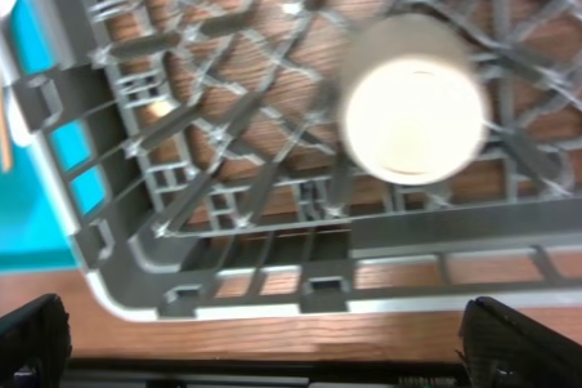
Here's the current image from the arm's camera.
- Give me the side offset to the small white cup at pixel <413, 112>, measured from the fingertips. Tell me briefly.
- 59 millimeters to the right.
- How far is the grey dish rack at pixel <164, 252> displaced sideways from the gripper fingers? Tell me briefly.
- Looks like 80 millimeters to the left.
- Moving forward 100 millimeters along where it's aimed, does the hand stay short of the grey dish rack?
- Yes.
- If I'm looking through this camera, how far away is the small white cup at pixel <413, 112>? Tell me briefly.
- Roughly 167 millimeters from the viewpoint.
- Where does the small white cup at pixel <413, 112> lie vertically with respect to the gripper's line of approach, according to the wrist camera? Answer in a sentence.
- Go 20 millimeters up.
